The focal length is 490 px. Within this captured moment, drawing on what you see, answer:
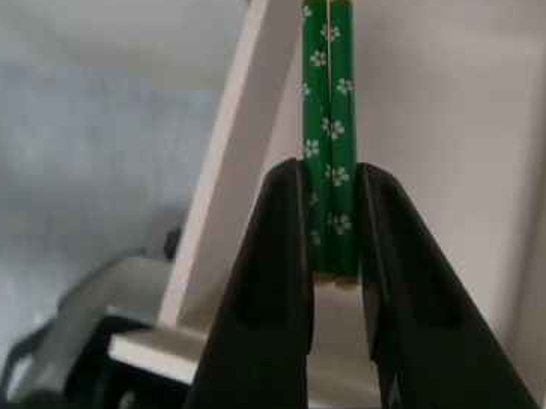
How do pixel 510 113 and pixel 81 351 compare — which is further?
pixel 81 351

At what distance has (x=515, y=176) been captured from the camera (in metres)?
0.54

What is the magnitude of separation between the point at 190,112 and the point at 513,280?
722mm

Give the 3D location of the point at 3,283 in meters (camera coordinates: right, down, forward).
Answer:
(-0.592, 0.174, 1.101)

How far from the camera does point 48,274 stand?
41.99 inches

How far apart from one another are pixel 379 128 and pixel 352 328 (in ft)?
0.75

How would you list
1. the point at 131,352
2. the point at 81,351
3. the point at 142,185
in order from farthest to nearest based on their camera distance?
the point at 142,185, the point at 81,351, the point at 131,352

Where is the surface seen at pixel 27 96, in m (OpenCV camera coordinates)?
(-0.560, -0.246, 1.132)

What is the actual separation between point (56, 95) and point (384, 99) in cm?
84.5

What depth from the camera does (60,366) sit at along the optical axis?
733mm

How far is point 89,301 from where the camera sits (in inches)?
30.74

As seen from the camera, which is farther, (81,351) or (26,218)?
(26,218)

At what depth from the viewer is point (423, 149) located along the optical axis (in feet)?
1.83

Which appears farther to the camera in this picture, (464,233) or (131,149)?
(131,149)

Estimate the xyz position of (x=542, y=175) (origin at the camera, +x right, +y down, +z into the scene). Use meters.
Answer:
(0.297, -0.032, 0.528)

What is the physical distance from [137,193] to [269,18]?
640 millimetres

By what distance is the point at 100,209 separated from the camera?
41.63 inches

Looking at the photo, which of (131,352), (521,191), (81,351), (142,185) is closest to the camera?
(131,352)

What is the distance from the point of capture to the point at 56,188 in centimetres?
109.1

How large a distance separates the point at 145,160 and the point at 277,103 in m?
0.53

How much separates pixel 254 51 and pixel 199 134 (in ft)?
1.82

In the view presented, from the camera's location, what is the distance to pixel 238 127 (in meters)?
0.49

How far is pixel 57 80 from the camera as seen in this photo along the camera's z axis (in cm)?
111.5
